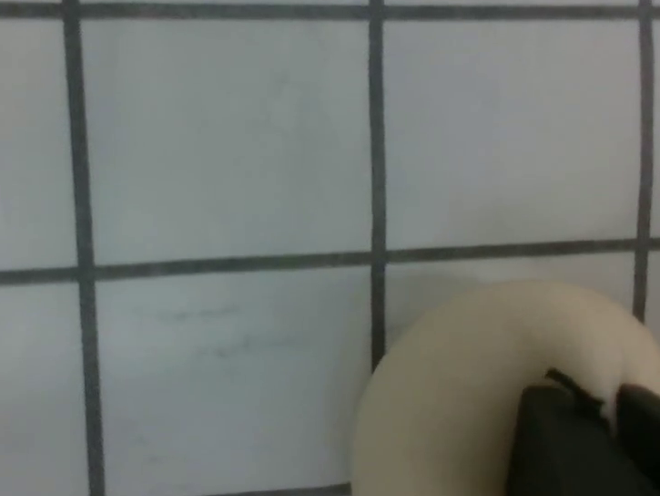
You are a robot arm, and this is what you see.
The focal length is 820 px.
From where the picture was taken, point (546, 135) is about 0.14 m away.
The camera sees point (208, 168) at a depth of 0.13 m.
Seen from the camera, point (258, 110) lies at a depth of 0.13 m.
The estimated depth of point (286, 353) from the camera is 0.14 m.
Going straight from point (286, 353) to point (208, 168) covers 0.03 m.
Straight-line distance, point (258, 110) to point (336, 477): 0.06 m.
